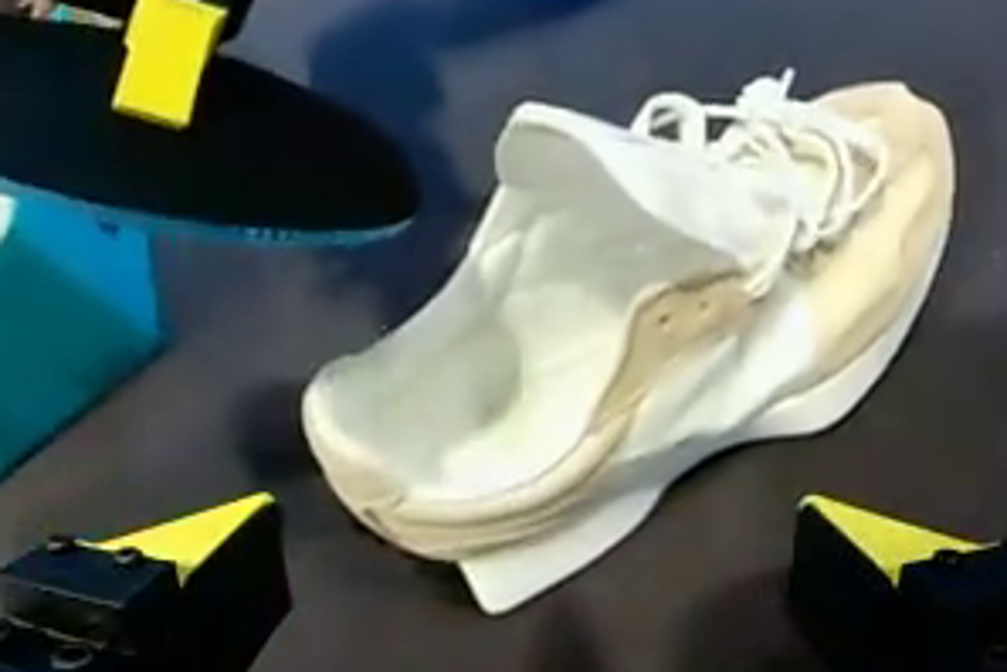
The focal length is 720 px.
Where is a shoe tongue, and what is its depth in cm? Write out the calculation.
Location: (561, 171)
Opposite edges: (502, 133), (781, 231)
Size in pixels = √((781 - 502)² + (231 - 133)²) = 296 px
Actual size ≈ 9.1 cm
Distance from the camera = focal length · actual size / size in pixels = 720 · 9.1 / 296 = 22.1 cm
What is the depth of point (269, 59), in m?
0.605
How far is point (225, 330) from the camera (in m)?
0.415
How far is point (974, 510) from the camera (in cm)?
22.5
